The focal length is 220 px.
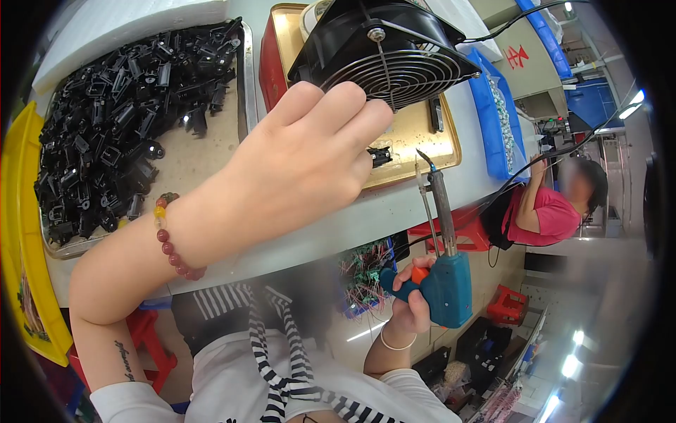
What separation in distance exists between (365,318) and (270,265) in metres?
0.636

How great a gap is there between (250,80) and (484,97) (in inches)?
20.81

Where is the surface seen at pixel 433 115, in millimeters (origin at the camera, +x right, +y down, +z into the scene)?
(137, -124, 245)

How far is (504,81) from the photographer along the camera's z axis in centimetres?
46.3

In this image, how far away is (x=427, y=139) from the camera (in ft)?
0.804

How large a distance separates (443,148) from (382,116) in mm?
198

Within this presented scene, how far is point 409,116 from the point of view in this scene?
232 millimetres

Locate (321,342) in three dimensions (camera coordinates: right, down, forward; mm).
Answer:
(-36, 516, 724)

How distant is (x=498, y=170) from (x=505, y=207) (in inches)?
21.81

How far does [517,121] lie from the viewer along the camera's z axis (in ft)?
1.521

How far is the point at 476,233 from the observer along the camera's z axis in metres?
0.919

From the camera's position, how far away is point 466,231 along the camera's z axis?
95.5 centimetres

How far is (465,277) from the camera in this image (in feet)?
0.557

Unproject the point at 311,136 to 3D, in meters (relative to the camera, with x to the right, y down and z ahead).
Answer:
(-0.009, -0.036, 0.104)

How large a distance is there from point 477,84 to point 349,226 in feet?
1.687

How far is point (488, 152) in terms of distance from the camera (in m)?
0.415

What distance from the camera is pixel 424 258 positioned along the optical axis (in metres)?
0.225

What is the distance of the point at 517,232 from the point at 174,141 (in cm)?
115.3
